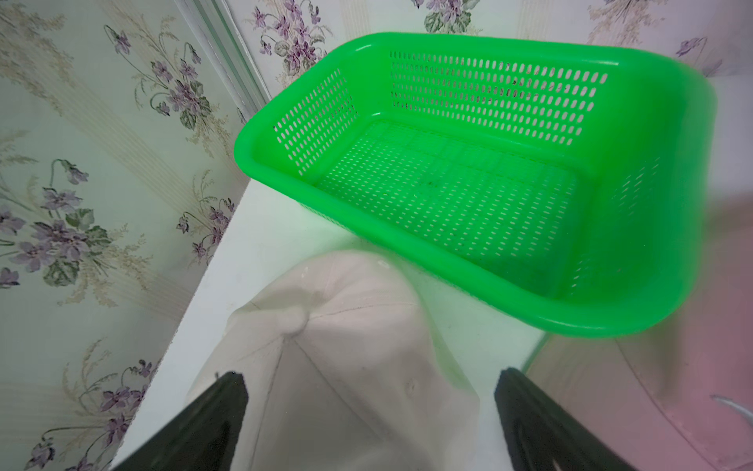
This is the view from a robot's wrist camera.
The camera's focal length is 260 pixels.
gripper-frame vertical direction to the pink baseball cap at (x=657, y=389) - down
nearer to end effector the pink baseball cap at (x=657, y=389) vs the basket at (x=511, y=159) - the pink baseball cap
